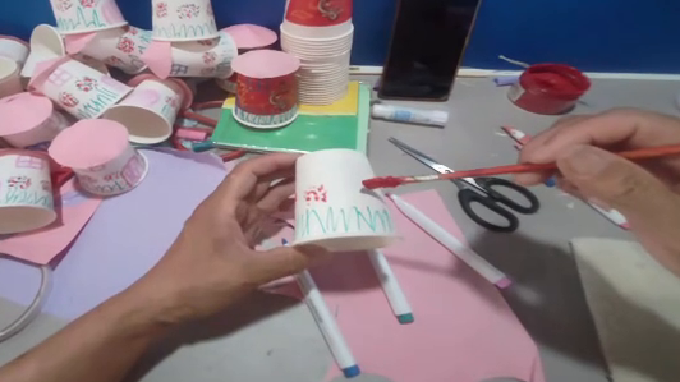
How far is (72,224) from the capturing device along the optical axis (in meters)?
0.35

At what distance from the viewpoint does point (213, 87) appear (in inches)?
17.35

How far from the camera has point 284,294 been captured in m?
0.35

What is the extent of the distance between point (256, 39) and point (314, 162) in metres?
0.21

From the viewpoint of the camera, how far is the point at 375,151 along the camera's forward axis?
16.98 inches

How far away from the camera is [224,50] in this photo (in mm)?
366

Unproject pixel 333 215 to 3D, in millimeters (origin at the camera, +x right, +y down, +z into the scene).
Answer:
(-5, 18, 259)

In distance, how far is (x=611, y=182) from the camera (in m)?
0.20

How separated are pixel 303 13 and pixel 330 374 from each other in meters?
0.36

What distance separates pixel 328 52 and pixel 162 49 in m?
0.16

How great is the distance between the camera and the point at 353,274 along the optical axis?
1.189 ft

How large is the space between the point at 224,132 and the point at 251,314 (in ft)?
0.70

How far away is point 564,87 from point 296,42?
0.29 metres

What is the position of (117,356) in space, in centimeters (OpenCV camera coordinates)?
(-13.2, 12.8, 26.3)

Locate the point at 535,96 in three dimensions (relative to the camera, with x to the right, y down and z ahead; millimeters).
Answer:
(203, -134, 458)

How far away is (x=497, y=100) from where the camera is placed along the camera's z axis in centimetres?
48.4

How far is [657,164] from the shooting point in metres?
0.21
